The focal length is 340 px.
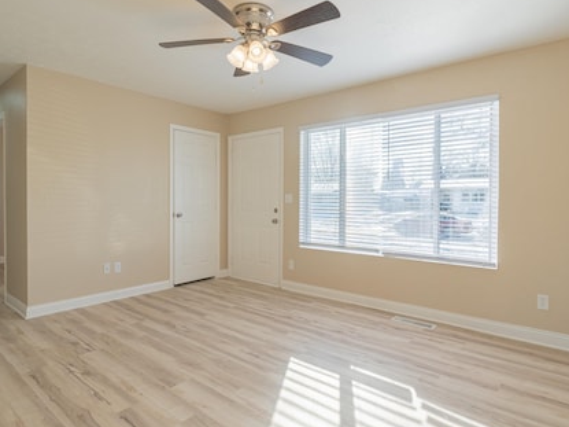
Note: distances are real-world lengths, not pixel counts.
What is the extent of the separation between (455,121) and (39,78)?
4253 millimetres

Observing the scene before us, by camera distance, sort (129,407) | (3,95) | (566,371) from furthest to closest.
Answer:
(3,95)
(566,371)
(129,407)

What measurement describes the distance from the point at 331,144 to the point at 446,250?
184 centimetres

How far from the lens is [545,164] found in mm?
2975

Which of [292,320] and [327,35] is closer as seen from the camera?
[327,35]

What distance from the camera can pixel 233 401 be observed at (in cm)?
210

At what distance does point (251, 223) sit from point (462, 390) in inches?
136

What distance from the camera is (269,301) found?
418cm

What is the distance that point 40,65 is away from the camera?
3.38 meters

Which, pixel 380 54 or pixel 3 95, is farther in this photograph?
pixel 3 95

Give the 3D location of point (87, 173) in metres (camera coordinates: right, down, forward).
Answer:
(-2.26, -0.46, 3.83)

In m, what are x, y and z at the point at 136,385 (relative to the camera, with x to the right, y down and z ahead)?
(-0.98, 1.13, 2.26)

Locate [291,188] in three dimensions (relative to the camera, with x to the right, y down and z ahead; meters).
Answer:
(0.09, -0.34, 4.68)

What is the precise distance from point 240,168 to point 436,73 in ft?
9.59

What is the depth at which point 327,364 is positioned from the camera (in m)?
2.61

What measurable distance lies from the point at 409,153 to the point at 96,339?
354cm

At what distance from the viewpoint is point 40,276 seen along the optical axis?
11.4ft

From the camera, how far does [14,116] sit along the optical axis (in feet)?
11.9

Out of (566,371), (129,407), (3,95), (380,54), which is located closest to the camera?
(129,407)

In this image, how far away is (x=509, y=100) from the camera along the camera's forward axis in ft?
10.2

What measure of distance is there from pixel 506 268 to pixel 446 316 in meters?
0.73

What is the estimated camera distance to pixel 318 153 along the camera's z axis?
4.50 meters
